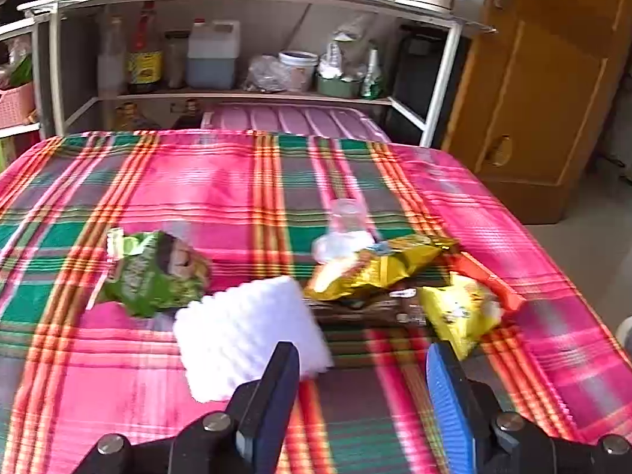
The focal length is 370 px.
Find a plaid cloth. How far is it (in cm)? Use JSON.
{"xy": [67, 353], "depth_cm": 15.4}
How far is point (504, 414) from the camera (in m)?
0.08
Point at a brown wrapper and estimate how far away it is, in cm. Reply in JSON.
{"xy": [367, 308], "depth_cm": 22.2}
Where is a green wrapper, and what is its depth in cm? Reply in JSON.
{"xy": [151, 275], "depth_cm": 19.4}
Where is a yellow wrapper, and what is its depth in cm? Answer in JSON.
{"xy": [457, 308], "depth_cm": 22.4}
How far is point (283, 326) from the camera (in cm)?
16.3
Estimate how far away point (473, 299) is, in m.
0.22
